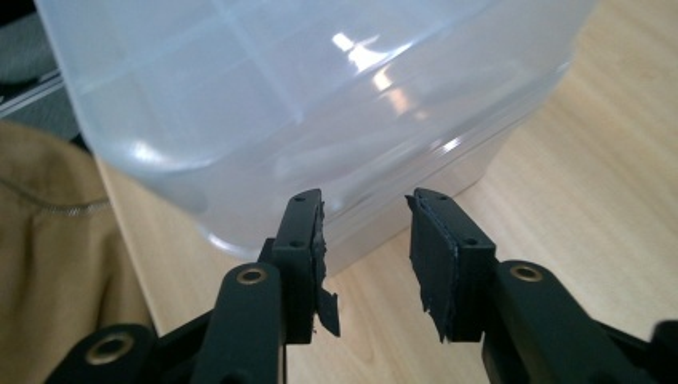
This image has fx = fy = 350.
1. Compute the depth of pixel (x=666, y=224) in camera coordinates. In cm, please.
22.9 cm, roughly.
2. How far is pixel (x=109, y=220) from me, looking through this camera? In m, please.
Pixel (x=109, y=220) sits about 0.311 m away.
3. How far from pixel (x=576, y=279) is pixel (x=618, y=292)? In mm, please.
Around 24 mm, point to point.
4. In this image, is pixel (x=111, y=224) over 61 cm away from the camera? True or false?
false
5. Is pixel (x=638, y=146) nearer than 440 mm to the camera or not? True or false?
true
